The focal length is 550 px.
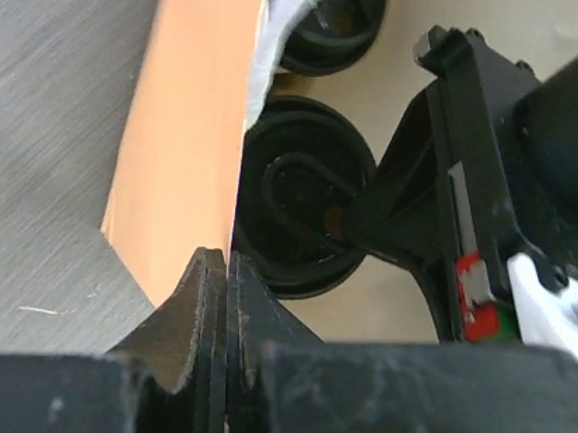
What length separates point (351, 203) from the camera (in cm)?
23.2

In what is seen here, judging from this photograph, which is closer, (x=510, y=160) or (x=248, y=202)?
(x=510, y=160)

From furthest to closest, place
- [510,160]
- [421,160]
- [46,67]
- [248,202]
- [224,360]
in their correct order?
[46,67], [248,202], [421,160], [510,160], [224,360]

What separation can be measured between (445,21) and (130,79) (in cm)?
20.7

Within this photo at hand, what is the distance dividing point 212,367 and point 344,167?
6.85 inches

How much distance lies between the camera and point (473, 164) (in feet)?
0.432

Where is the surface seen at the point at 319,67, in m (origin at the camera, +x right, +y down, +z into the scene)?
(0.015, -0.074, 0.275)

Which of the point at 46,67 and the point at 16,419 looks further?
the point at 46,67

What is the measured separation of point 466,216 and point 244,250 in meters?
0.113

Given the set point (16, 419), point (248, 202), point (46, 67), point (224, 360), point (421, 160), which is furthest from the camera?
point (46, 67)

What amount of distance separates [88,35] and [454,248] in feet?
1.010

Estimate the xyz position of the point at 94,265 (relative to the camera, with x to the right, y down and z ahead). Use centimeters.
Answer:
(-13.2, 3.3, 36.5)

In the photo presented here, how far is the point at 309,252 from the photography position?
233 millimetres

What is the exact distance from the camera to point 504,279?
113mm

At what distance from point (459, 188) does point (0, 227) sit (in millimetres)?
307

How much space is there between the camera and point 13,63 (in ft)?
1.098

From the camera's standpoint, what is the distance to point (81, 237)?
36.0 cm

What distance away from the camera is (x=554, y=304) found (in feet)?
0.361

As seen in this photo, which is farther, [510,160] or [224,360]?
[510,160]

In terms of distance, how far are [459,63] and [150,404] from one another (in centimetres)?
13.8

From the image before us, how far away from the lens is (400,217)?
0.198 m

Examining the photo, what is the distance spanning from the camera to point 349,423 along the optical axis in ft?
0.108

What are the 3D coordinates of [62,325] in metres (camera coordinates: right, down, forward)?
(-0.153, 0.074, 0.360)
